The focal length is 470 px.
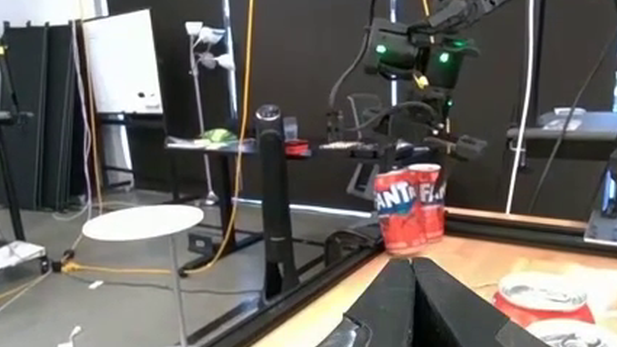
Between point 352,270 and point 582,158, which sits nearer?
point 352,270

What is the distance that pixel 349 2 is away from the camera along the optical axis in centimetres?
318.2

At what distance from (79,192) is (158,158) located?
2.861 feet

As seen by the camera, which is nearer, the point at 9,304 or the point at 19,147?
the point at 9,304

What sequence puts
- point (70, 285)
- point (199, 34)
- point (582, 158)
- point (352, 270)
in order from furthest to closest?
point (199, 34) → point (70, 285) → point (582, 158) → point (352, 270)

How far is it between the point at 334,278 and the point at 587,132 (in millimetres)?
724

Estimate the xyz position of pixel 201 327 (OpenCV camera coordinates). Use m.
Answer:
(-0.510, 0.741, 2.276)

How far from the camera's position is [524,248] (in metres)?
0.703

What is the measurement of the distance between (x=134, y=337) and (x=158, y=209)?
77.6 centimetres

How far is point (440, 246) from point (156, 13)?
4.011m

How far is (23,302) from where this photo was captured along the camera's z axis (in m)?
2.757

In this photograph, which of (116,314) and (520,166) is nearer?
(520,166)

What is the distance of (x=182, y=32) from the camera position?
4044 mm

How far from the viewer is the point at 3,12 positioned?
4.320 m

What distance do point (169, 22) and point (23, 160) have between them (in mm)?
1975

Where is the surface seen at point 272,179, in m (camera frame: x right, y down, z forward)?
(-0.171, 0.031, 2.341)

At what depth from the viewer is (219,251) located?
3182mm

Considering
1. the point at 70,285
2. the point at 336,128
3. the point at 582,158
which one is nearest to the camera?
the point at 582,158

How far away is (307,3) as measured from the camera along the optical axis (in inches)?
132.19

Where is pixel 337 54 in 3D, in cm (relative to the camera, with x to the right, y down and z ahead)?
(20.9, -81.8, 328.8)

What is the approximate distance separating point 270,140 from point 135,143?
8.879 feet

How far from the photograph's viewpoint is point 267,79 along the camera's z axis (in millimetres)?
3634

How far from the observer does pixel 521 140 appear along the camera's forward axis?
1.050 meters
